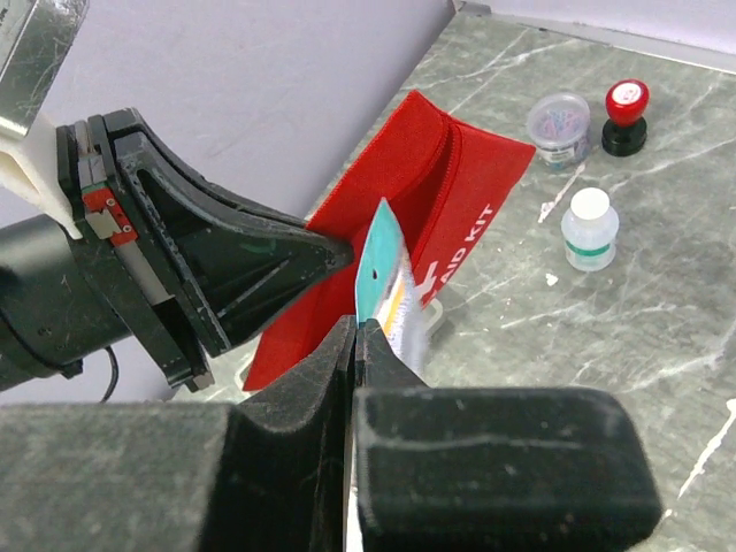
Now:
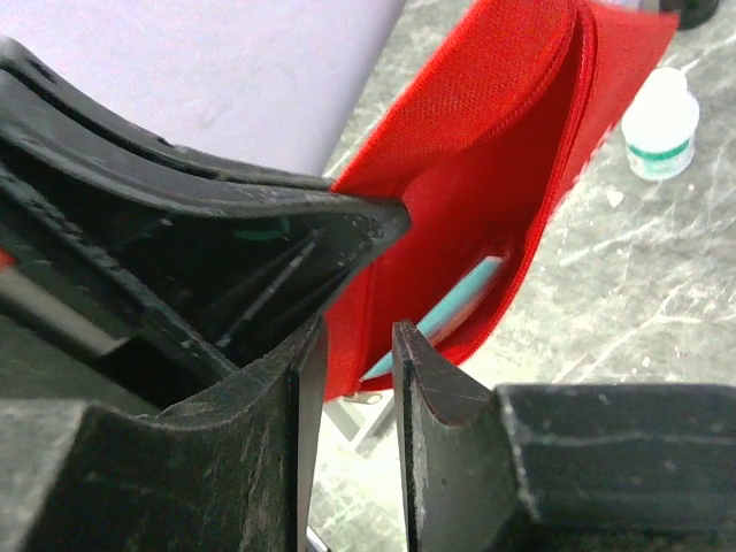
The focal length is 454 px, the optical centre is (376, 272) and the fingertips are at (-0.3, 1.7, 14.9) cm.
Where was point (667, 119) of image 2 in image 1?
[593, 224]
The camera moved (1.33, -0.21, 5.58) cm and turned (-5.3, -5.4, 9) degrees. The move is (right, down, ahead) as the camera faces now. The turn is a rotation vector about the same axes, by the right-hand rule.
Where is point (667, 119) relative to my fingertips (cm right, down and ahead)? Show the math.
In image 1: (593, 224)
Lens distortion: small
With the camera's turn undone = (593, 224) rotated by (5.3, 5.4, -9) degrees = (638, 138)
Shift in x = 638 - 667 = -29 px
Pixels from centre = 638 - 376 = 262 px
Depth = (focal length * move right - pixels from centre * move ahead) / shift = (454 * 1.33 - 262 * 5.58) / (-29) = (603.82 - 1461.96) / (-29) = -858.14 / (-29) = 29.6 cm
Right of the camera ≈ 19.3 cm
Down from the camera ≈ -10.1 cm
Offset = (right, down, depth) - fingertips = (19.3, -10.1, 29.6) - (-0.3, 1.7, 14.9) = (19.6, -11.8, 14.7) cm
Would closing now pinch that exact spot? no
